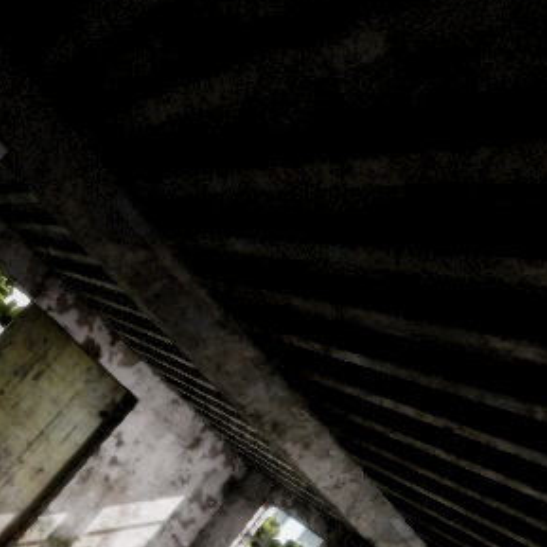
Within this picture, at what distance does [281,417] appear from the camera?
5320 mm

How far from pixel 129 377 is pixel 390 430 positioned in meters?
7.17

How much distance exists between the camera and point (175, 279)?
4529mm

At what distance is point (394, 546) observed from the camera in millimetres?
6419

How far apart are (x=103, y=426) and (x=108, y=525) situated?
1.95m

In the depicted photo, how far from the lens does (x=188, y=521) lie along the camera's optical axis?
12.1 m

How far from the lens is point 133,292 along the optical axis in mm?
4479

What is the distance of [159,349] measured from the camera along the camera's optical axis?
9.09 metres

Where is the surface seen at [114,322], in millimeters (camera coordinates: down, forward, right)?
(909, 10654, -2926)

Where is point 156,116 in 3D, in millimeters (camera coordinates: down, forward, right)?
(-862, 3415, -676)

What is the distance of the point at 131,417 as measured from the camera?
1115 centimetres

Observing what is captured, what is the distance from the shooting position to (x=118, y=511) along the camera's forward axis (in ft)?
36.6

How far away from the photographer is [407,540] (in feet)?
21.1

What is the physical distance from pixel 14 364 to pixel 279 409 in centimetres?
660

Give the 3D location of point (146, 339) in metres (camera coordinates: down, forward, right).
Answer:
(1.08, 9.50, -2.08)
